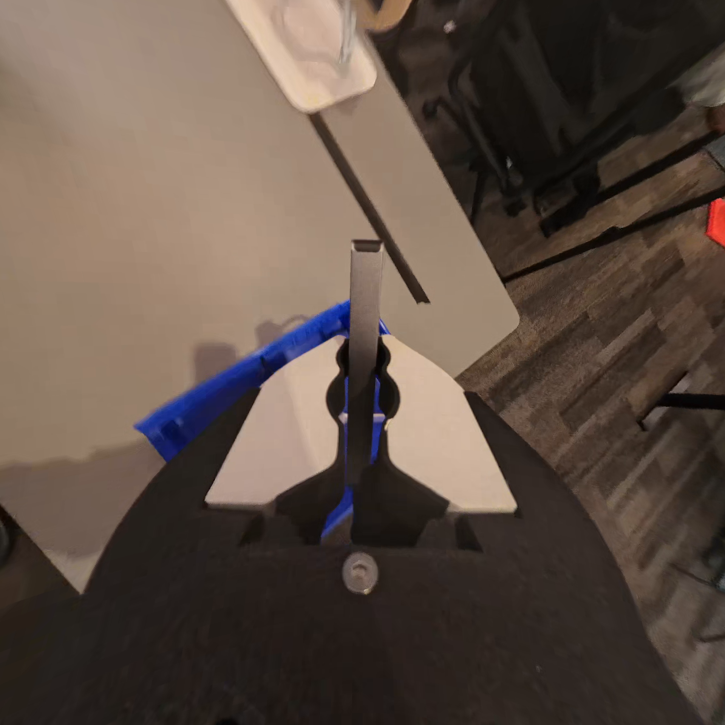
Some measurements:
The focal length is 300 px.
[INFO] the spot at pixel (583,211) camera distance: 1.57 m
[INFO] the spot at pixel (255,314) depth from viewpoint: 0.43 m
[INFO] dist the spot at pixel (583,211) to the spot at pixel (662,456): 1.54 m
[INFO] the spot at pixel (691,162) distance from lens: 2.13 m
[INFO] the spot at pixel (595,435) camera range: 1.68 m
[INFO] the spot at pixel (595,435) to the spot at pixel (612,200) straight line: 1.40 m
